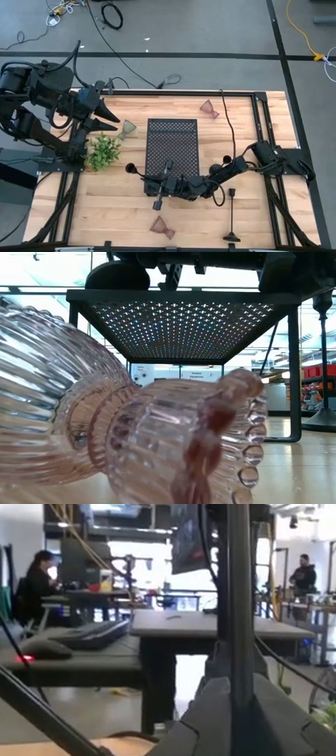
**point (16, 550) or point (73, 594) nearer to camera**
Point (73, 594) sits closer.

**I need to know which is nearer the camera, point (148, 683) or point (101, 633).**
Point (148, 683) is closer to the camera.

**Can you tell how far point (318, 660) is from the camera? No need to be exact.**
432 cm.

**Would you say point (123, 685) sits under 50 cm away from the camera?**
No.

